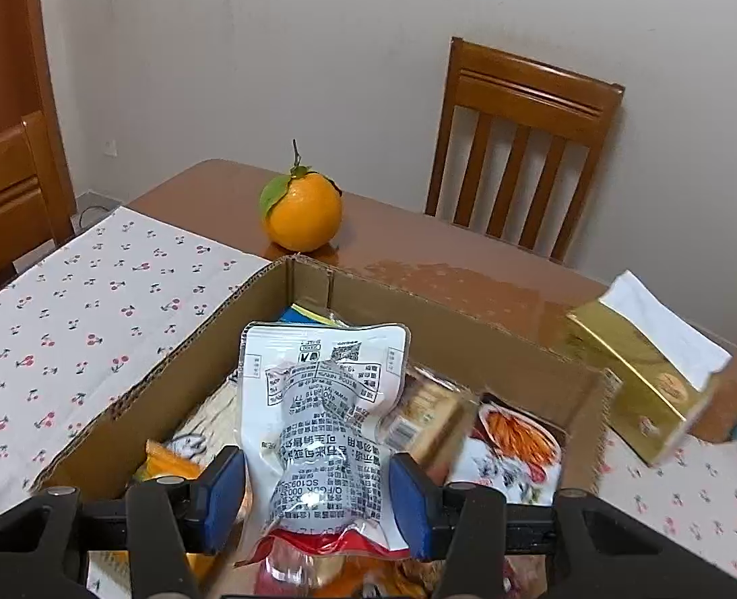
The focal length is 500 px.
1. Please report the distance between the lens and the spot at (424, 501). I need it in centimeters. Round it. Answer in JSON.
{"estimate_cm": 10}
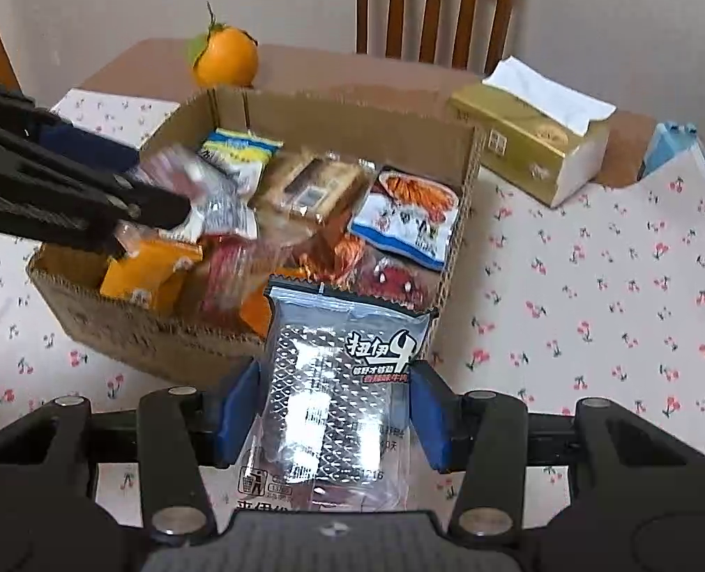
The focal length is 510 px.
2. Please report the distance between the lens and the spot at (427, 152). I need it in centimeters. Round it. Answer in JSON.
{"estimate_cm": 43}
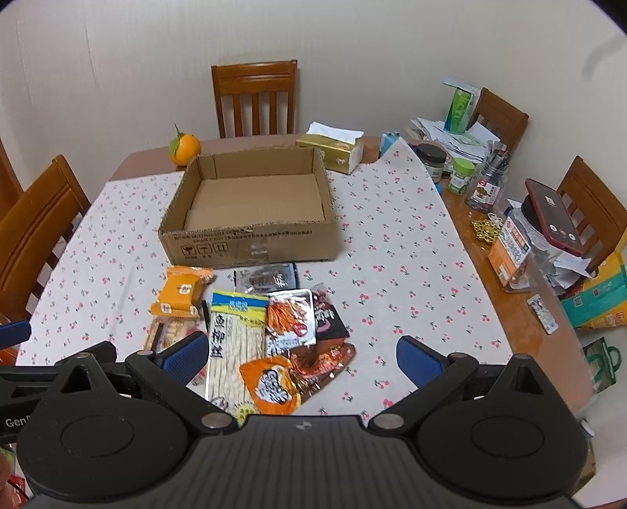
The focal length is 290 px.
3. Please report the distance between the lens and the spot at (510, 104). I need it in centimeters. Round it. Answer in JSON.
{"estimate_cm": 95}
